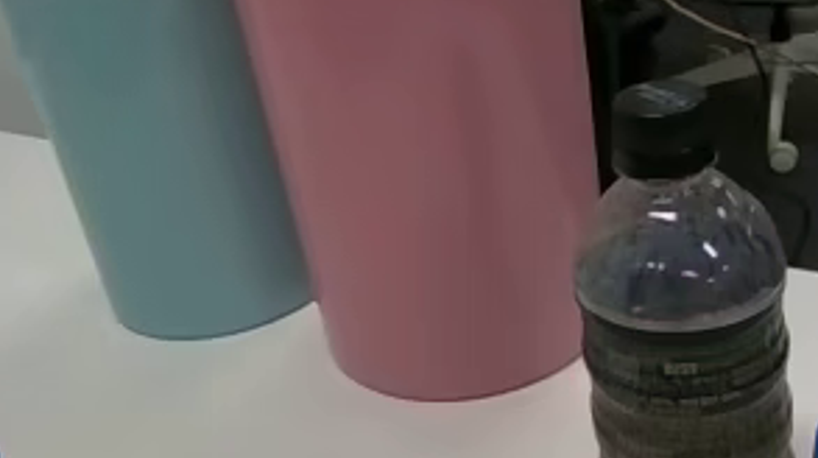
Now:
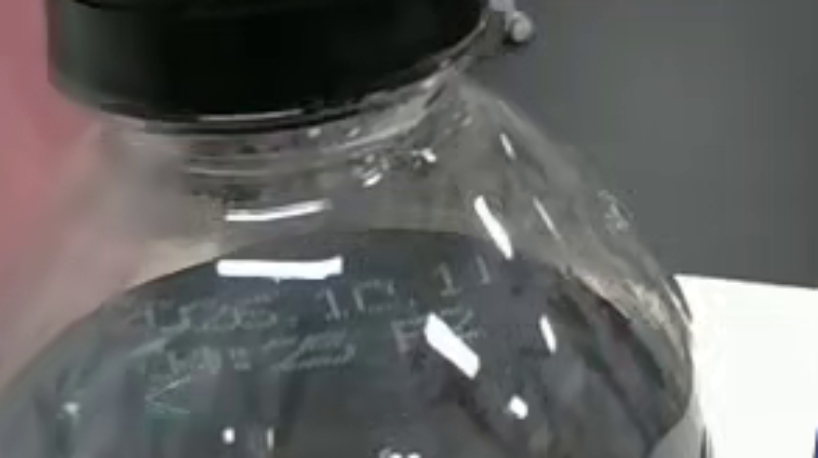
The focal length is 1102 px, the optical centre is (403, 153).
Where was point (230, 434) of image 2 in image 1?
[646, 256]
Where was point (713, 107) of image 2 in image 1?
out of view
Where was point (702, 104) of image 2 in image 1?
out of view
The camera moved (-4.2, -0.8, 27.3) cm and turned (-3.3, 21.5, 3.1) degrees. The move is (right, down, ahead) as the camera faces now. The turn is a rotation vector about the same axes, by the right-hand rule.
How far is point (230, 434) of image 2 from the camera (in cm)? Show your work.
In image 1: (646, 256)
Lens distortion: small
With the camera's turn undone = (646, 256) rotated by (3.3, -21.5, -3.1) degrees = (231, 189)
Shift in y = 189 − 434 = -245 px
Pixels from centre = 189 − 153 = 36 px
Depth = (focal length × move down − pixels from centre × move ahead) / shift = (1102 × (-0.8) − 36 × 27.3) / (-245) = (-881.6 − 982.8) / (-245) = -1864.4 / (-245) = 7.6 cm
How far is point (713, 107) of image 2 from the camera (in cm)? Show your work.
In image 1: out of view, so can't triangulate
Depth ≈ 213.3 cm
